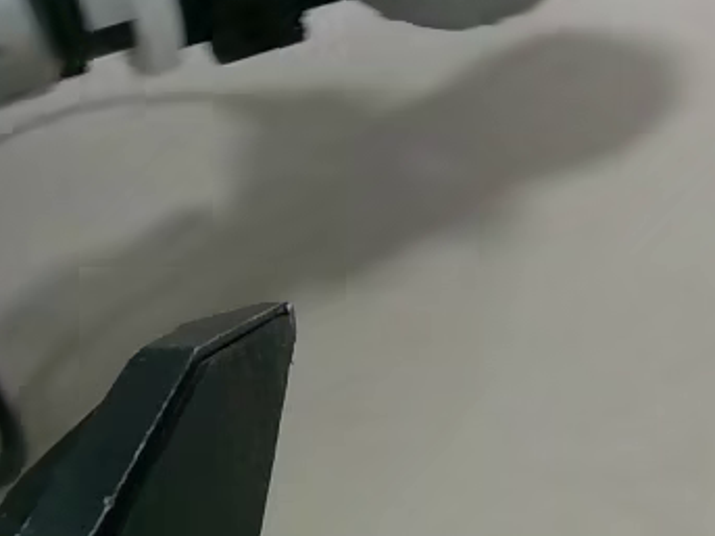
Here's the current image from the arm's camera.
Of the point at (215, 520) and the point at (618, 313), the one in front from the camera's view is the point at (215, 520).
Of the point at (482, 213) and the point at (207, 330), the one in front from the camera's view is the point at (207, 330).
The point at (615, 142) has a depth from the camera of 26.2 centimetres.
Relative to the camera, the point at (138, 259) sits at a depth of 27.4 centimetres.
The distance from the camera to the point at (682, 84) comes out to 27.3 centimetres.
